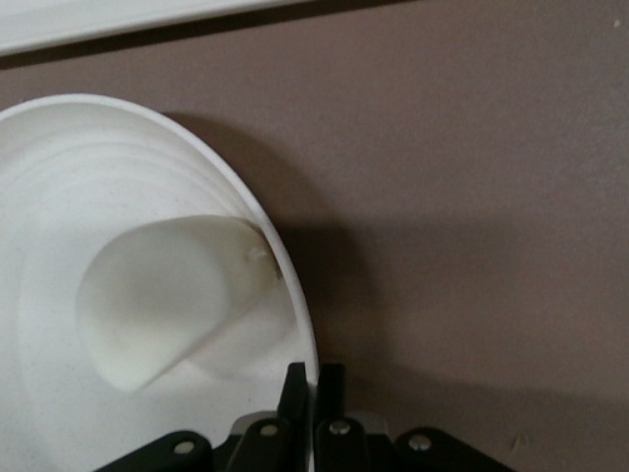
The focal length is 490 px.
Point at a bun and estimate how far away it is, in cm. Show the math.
Location: (164, 301)
Edges: (84, 346), (249, 225)
Apparent size = √((249 − 84)² + (346 − 225)²) = 205 px
Real size ≈ 6.4 cm
Distance = focal length × real size ÷ apparent size = 490 × 6.4 ÷ 205 = 15.3 cm
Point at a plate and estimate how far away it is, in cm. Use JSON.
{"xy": [19, 288], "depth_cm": 20.4}
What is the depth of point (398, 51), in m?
0.163
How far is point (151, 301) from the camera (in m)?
0.156
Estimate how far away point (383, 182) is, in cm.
16.6
